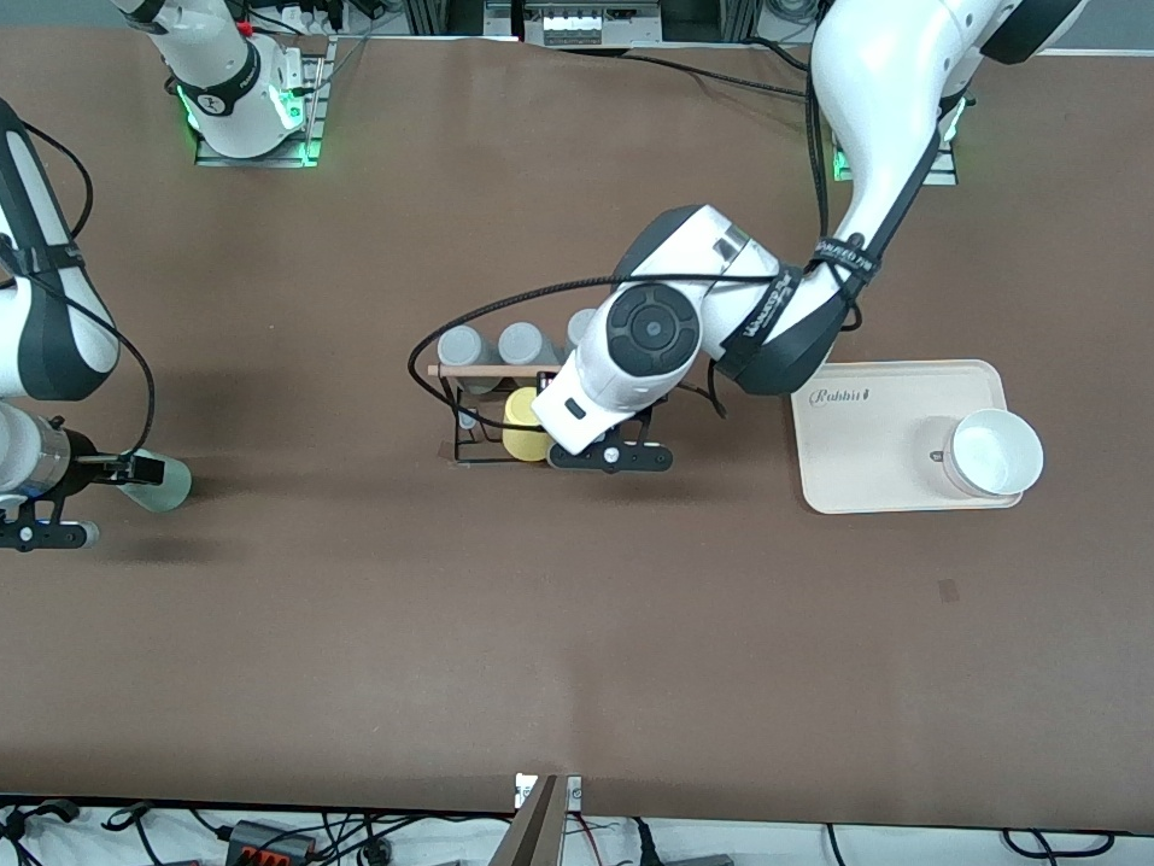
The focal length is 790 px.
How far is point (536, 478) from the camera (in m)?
1.10
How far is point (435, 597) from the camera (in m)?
1.04
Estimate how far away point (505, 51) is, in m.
1.33
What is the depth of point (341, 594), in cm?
104.7
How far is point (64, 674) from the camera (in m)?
1.01
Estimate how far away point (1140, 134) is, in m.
1.29
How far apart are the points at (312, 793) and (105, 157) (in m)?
1.04
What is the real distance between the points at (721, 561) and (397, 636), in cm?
44.2
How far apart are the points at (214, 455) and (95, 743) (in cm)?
39.0
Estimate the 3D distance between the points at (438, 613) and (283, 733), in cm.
23.8
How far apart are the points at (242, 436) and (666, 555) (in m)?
0.62
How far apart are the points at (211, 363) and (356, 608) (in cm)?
43.1
